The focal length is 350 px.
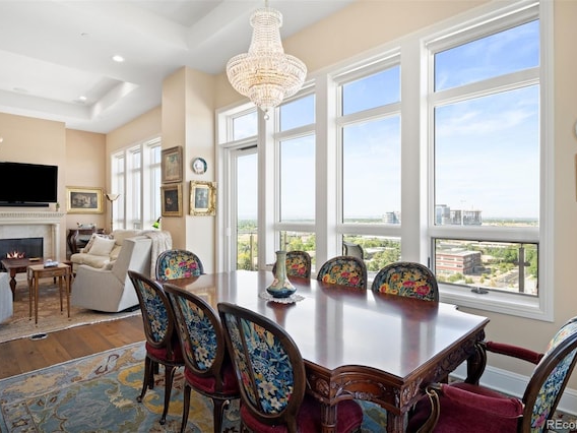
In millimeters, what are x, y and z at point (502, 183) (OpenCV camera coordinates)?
(1677, -259, 2727)

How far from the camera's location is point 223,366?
1832 millimetres

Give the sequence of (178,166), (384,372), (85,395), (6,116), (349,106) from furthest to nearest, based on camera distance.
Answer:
(6,116), (178,166), (349,106), (85,395), (384,372)

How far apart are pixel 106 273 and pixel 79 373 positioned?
1.83 meters

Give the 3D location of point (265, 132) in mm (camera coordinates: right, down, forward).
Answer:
(-297, -1091, 4519)

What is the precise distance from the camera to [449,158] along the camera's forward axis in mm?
3031

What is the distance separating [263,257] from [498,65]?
10.5 feet

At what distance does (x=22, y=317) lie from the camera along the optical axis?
4327 mm

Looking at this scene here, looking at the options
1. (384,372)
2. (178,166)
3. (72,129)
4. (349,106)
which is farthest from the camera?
(72,129)

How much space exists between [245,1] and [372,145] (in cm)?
199

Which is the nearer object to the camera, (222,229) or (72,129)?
(222,229)

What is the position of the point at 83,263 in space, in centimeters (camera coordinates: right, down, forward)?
(-375, 87, 636)

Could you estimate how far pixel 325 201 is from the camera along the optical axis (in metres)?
3.80

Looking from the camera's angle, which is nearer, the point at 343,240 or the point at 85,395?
the point at 85,395

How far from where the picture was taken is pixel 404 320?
1.80 metres

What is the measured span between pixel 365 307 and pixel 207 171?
381 centimetres

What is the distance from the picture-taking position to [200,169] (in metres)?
5.13

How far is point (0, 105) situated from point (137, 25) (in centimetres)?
456

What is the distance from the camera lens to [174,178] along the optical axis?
520 centimetres

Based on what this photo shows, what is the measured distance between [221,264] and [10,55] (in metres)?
4.42

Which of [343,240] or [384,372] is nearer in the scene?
[384,372]

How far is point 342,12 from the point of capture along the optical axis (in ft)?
11.8

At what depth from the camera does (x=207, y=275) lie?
3088 mm
